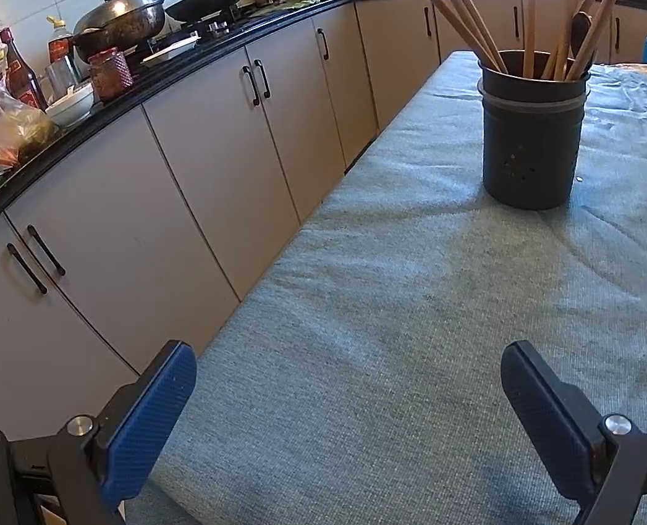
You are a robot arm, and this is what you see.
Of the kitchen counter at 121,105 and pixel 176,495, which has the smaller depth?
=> pixel 176,495
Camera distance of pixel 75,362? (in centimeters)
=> approx. 70.3 cm
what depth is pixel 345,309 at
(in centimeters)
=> approx. 22.3 cm
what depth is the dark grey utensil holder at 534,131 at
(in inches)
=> approx. 8.0 in
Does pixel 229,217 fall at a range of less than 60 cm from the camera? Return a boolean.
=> false
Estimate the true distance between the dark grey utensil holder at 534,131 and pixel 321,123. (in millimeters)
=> approx. 1261 mm
